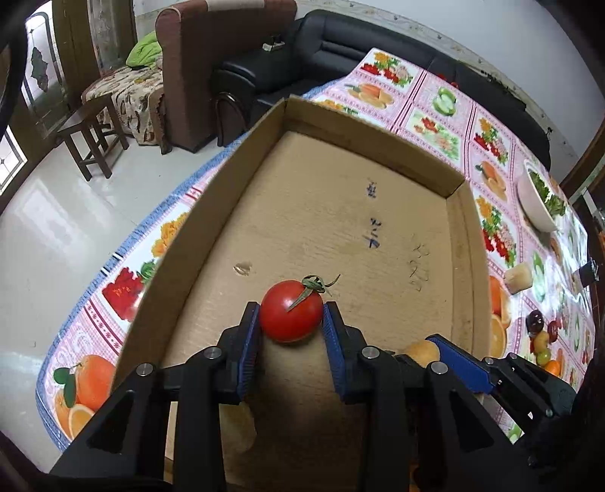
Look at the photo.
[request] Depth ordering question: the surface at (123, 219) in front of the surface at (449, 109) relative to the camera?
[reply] no
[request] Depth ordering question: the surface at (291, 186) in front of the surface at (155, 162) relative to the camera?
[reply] yes
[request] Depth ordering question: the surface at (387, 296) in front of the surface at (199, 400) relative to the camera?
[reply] no
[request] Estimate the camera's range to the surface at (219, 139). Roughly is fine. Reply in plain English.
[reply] I'd say 1260 millimeters.
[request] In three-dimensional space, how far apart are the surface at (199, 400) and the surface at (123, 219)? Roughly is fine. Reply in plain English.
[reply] Just about 1321 millimeters.
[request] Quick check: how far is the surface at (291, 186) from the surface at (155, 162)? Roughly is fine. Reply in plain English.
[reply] The distance is about 1425 millimeters.
